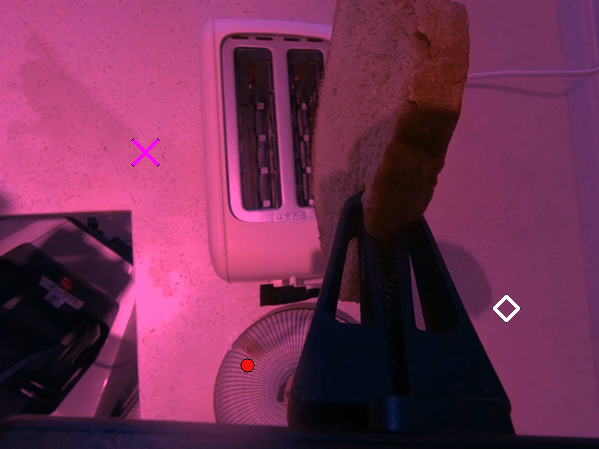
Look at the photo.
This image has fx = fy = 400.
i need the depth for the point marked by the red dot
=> 456mm.
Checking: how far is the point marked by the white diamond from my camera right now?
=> 516mm.
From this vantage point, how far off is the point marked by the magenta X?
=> 467mm.
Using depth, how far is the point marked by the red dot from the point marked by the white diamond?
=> 346mm.
